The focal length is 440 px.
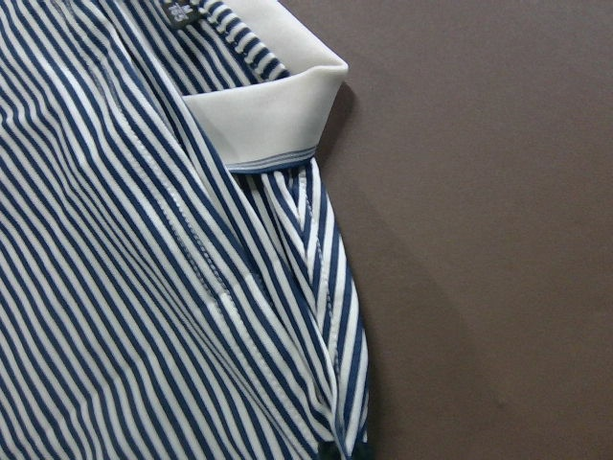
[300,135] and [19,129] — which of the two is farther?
[19,129]

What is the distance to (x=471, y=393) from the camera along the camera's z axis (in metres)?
0.168

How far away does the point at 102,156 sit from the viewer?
0.627 ft

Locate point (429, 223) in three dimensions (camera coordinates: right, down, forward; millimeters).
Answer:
(50, -2, 181)

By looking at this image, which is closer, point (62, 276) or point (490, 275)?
point (490, 275)

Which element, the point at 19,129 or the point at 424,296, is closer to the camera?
the point at 424,296

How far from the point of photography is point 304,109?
179 mm

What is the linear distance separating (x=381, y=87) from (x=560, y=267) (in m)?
0.103

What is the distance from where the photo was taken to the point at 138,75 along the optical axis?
0.649ft

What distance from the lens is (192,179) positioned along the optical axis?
0.608 ft

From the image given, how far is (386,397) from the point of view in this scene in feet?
0.566

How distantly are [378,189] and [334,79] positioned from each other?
0.048m

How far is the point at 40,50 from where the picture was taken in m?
0.211

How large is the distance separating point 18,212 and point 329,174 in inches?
5.66

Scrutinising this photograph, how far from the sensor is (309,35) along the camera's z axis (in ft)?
0.625

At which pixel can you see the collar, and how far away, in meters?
(269, 116), 0.181 meters

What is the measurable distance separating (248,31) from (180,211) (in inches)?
3.33

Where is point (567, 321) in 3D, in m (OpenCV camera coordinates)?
(0.098, 0.035, 0.167)
